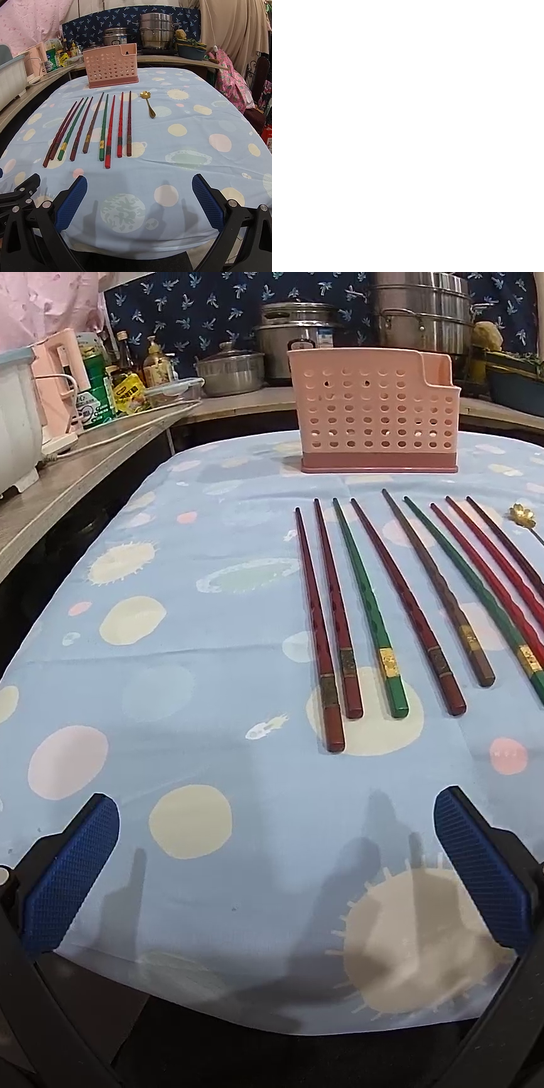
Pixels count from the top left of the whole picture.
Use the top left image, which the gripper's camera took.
Which sits further from the lens, the spot at (59, 183) or the spot at (155, 44)?
Answer:
The spot at (155, 44) is more distant.
Tell me the distance from the viewpoint to the spot at (223, 180).
Answer:
Depth: 0.145 metres.
Find the depth of the spot at (216, 188).
Answer:
Maybe 0.139 metres.
